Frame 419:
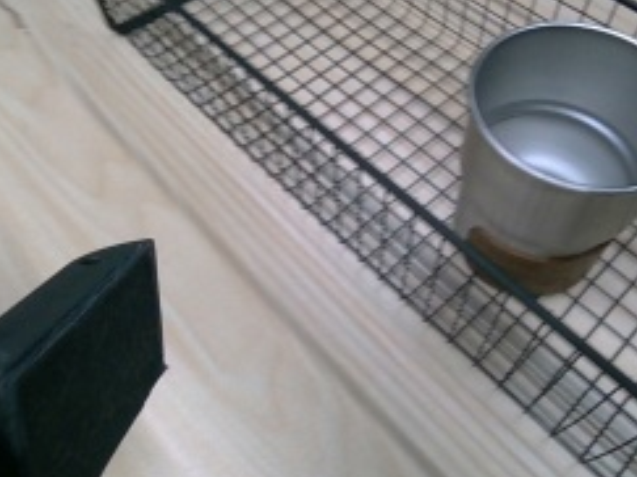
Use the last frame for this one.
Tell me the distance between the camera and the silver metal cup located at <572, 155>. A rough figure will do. 9 inches
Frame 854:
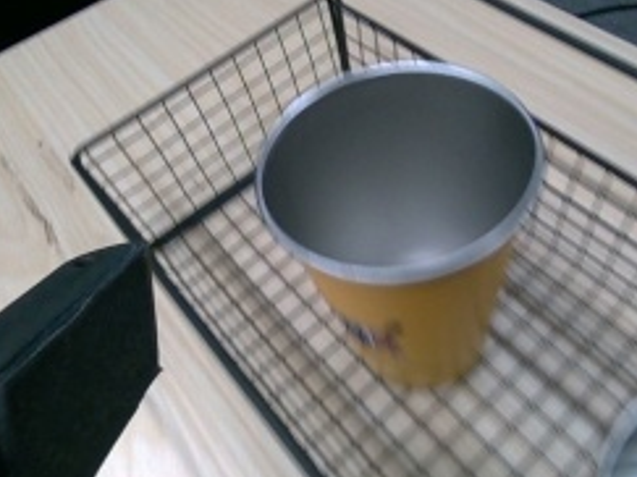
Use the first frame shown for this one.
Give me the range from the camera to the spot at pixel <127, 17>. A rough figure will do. 14 inches
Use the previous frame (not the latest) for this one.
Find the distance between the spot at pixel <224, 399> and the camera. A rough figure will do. 9 inches
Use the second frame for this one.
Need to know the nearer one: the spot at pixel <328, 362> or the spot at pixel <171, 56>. the spot at pixel <328, 362>
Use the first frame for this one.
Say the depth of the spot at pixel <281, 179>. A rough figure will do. 11 inches
